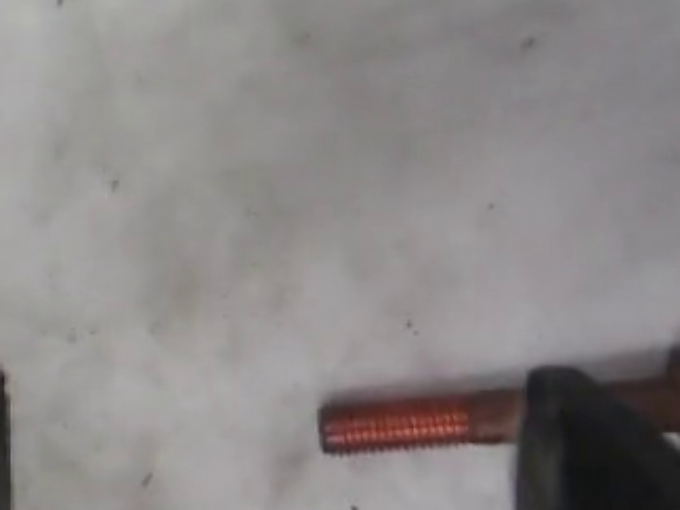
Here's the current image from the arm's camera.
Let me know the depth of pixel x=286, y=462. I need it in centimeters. 21.4
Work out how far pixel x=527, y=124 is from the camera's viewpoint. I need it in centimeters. 19.5
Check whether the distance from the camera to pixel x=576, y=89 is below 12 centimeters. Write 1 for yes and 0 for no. 0
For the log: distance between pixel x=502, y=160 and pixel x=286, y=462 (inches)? 2.9
